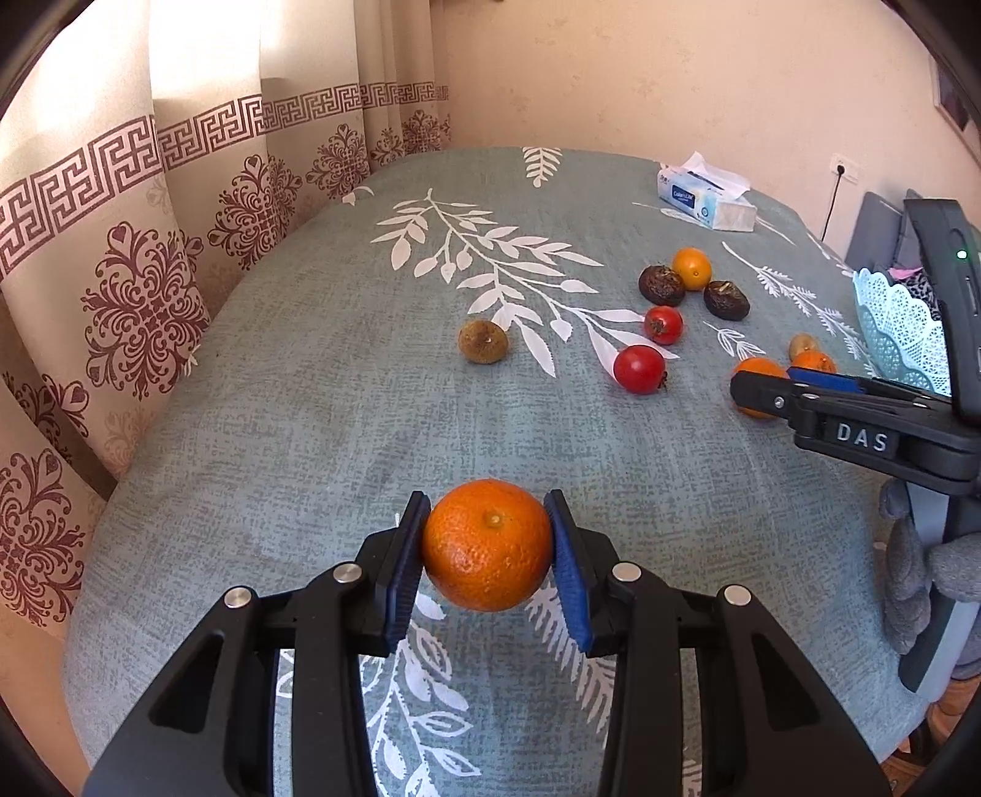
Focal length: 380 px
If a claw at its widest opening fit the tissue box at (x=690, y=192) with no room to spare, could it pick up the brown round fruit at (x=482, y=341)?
yes

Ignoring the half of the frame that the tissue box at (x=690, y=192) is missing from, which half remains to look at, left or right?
right

